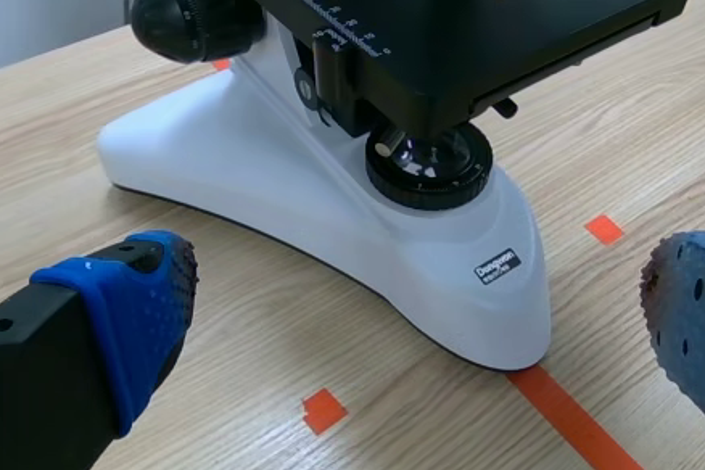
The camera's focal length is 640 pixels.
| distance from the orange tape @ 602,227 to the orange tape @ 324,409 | 21.3 centimeters |
